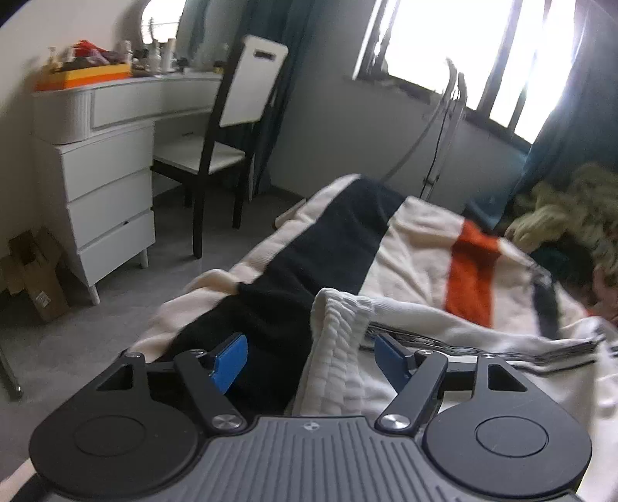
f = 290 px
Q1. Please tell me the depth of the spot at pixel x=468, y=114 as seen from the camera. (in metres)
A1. 1.247 metres

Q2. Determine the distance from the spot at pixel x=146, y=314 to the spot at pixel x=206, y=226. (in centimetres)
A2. 63.3 centimetres

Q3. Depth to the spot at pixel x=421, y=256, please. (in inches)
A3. 15.8 inches

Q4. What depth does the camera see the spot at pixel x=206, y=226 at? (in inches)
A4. 55.8 inches

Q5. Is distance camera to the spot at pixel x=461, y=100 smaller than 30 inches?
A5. no

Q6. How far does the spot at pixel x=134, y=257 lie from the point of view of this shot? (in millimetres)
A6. 1105 millimetres

